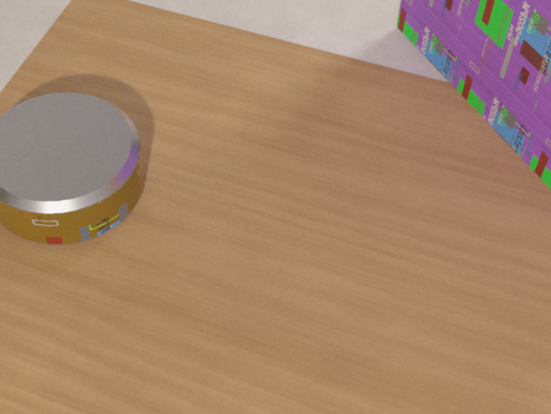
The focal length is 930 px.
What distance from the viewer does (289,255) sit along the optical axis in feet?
1.586

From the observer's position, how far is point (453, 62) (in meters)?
0.556

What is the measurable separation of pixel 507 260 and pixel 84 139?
23.0cm

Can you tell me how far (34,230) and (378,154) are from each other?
19.6 centimetres

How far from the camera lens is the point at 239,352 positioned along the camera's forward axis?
44.6 cm

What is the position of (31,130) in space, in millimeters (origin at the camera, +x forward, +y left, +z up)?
(485, 129, 41)

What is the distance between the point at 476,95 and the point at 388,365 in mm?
185

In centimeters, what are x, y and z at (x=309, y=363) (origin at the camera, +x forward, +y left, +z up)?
(44.4, -1.6, -7.5)

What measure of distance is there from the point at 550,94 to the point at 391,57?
12.3 cm

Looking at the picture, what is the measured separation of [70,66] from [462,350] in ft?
0.953

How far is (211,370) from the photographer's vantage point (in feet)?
1.444

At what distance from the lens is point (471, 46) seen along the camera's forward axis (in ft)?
1.750

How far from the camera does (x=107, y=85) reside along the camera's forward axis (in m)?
0.557

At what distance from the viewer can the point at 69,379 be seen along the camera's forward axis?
434 mm

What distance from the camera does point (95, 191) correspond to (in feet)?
1.512

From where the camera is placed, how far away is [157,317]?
1.499 ft

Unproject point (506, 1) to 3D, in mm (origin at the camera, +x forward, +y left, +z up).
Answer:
(491, -121, 108)
